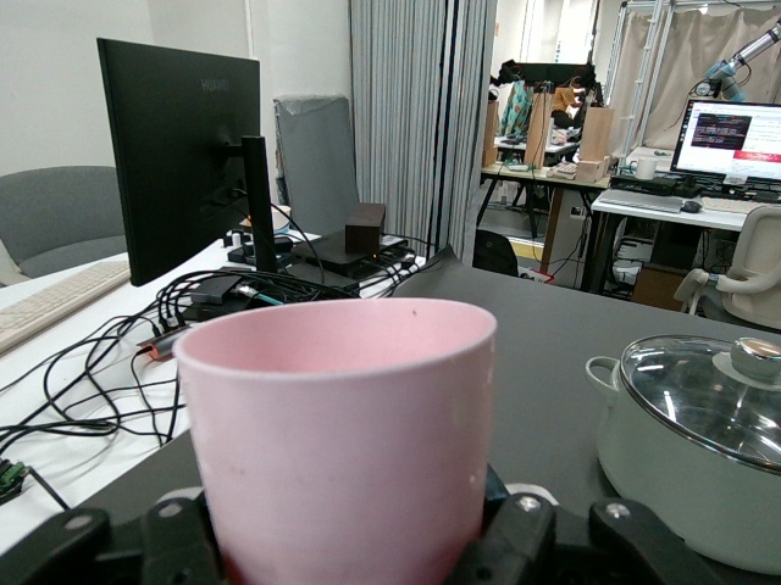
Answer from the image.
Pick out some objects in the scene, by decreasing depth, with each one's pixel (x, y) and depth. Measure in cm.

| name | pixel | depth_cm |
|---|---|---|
| white keyboard | [564, 170] | 251.8 |
| brown box | [655, 285] | 250.7 |
| brown box | [588, 171] | 239.0 |
| brown box | [597, 126] | 233.7 |
| white mug | [646, 167] | 227.7 |
| gray curtain | [420, 72] | 223.2 |
| silver laptop | [622, 198] | 210.0 |
| black computer monitor | [716, 139] | 209.5 |
| white keyboard | [726, 205] | 202.0 |
| black computer mouse | [691, 206] | 194.6 |
| gray office chair | [749, 294] | 166.9 |
| gray office chair | [56, 218] | 154.3 |
| brown box | [365, 226] | 110.9 |
| white keyboard | [33, 315] | 85.4 |
| black computer monitor | [189, 149] | 75.3 |
| white pot with glass lid | [690, 432] | 43.5 |

